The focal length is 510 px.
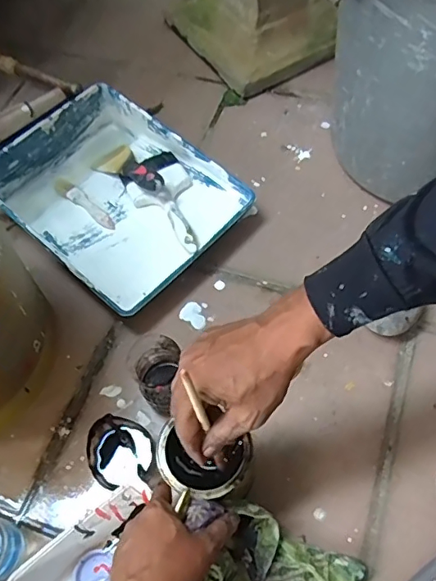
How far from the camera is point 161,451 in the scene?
1.760 ft

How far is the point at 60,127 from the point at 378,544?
772mm

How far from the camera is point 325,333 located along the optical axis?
395mm

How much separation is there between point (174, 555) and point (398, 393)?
0.364 metres

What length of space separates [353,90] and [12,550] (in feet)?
2.349

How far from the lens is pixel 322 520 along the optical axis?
0.594 metres

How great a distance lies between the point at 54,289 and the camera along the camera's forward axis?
78.1 cm

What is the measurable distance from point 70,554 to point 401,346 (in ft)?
1.575

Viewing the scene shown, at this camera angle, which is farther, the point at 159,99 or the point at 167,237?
the point at 159,99

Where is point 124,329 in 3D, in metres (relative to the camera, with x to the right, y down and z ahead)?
(-0.134, 0.055, 0.736)

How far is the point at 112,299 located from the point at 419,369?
424 mm

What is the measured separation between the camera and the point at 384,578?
0.556 metres

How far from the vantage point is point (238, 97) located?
93.8 centimetres

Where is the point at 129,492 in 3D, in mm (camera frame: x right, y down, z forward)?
(-99, 226, 571)

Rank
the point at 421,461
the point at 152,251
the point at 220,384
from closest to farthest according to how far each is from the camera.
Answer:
1. the point at 220,384
2. the point at 421,461
3. the point at 152,251

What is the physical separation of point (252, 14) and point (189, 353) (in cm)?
72.5

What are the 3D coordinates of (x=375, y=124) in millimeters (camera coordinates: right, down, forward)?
(213, -223, 694)

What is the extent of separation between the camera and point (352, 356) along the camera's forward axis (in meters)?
0.683

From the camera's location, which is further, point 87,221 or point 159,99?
point 159,99

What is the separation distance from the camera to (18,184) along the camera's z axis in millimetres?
865

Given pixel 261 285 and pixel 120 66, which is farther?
pixel 120 66

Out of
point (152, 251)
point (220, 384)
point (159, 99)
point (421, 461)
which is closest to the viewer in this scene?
point (220, 384)

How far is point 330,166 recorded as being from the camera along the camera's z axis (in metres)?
0.846
